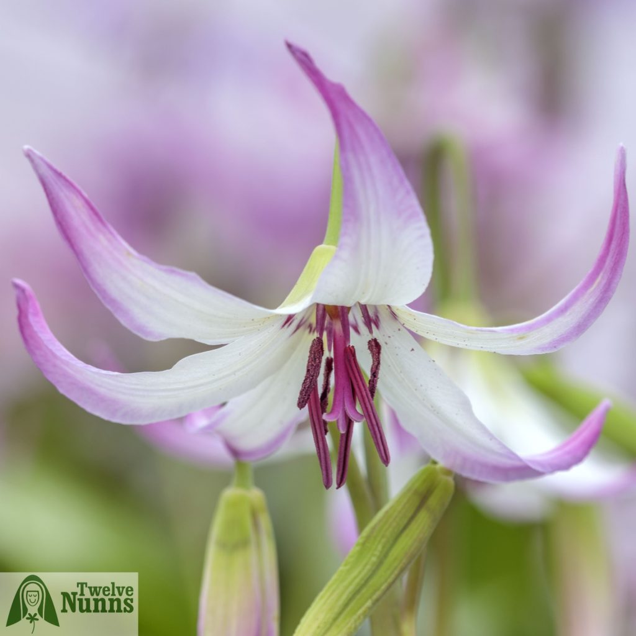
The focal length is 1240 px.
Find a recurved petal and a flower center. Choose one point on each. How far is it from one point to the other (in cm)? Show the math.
Recurved petal: at (161, 385), depth ≈ 12.7 cm
Flower center: at (342, 389), depth ≈ 13.1 cm
Gap in the image plane ≈ 1.9 cm
Depth gap = 13.1 − 12.7 = 0.4 cm
Distance = √(gap in the image plane² + depth gap²) = √(1.9² + 0.4²) = 1.9 cm
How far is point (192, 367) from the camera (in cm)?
12.9
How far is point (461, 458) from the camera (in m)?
0.128
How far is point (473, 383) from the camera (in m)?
0.188
